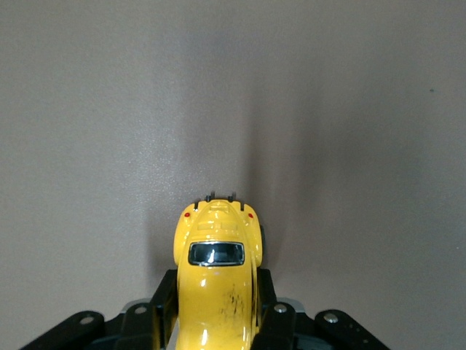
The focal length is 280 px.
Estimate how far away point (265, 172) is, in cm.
14.8
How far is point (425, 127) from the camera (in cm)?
14.5
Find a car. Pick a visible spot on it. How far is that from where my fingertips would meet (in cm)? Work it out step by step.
Where the fingertips would meet: at (217, 285), depth: about 16.4 cm
Car: at (217, 243), depth: about 13.6 cm
Ahead = object depth - fingertip depth = 13.6 - 16.4 = -2.8 cm
Right of the fingertips: about 0.2 cm
Down from the fingertips: about -3.1 cm
Straight-line distance = sqrt(ahead^2 + right^2 + down^2) = sqrt((-2.8)^2 + 0.2^2 + (-3.1)^2) = 4.2 cm
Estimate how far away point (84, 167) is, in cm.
14.8
